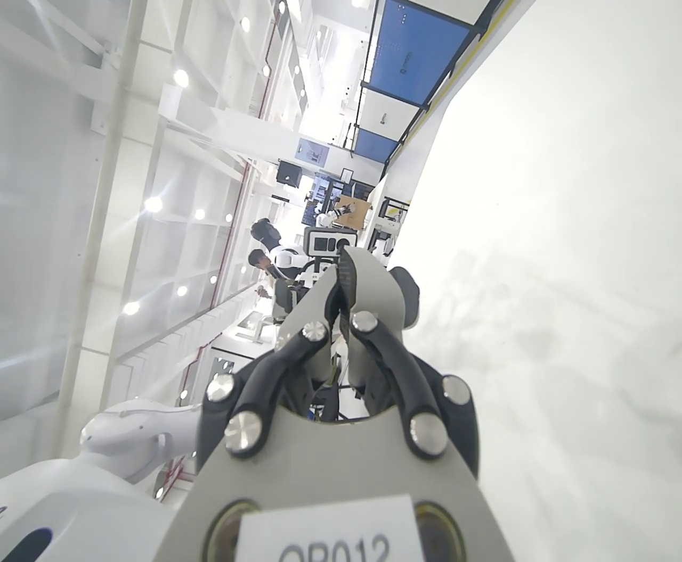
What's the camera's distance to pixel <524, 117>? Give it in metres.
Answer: 0.27 m
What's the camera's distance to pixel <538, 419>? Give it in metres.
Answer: 0.16 m
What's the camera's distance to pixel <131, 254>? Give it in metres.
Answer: 3.46 m
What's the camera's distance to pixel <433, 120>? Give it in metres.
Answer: 2.76 m
